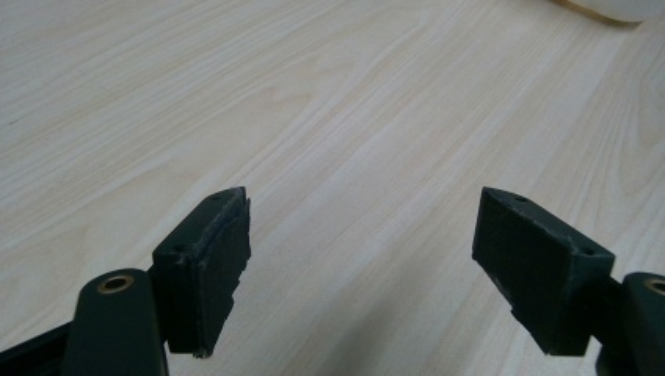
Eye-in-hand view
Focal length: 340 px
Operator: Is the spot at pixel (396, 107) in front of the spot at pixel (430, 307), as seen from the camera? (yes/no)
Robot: no
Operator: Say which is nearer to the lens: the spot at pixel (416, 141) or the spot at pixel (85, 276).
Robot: the spot at pixel (85, 276)
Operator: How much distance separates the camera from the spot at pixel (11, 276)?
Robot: 5.6 in
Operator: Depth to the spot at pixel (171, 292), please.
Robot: 2.7 in
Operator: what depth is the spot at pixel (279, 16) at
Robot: 9.9 in
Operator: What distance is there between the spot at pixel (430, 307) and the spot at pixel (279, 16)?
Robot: 8.8 in
